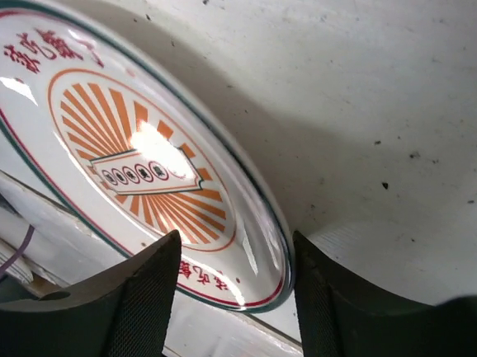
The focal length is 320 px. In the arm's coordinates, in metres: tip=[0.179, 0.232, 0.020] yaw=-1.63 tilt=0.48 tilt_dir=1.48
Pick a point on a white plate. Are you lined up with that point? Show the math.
White plate: pixel (127, 148)
Where the gripper would land: (237, 235)
Gap right in the image ≈ -0.059 m
Gap up in the image ≈ 0.027 m
Image right, in the arm's axes = (cos(yaw), sin(yaw)) = (cos(-1.63), sin(-1.63)) = (-0.059, -0.998)
Image up, in the arm's axes = (-sin(yaw), cos(yaw)) = (0.998, -0.059)
Move = gap right · image right + gap up · image up = -0.059 · (-0.059, -0.998) + 0.027 · (0.998, -0.059) = (0.030, 0.057) m
Goal = tip + move = (0.179, 0.232) + (0.030, 0.057) = (0.209, 0.289) m
Length of the move = √(0.030² + 0.057²) = 0.064 m
Lined up (within 0.02 m)? 0.064 ≥ 0.02, so no
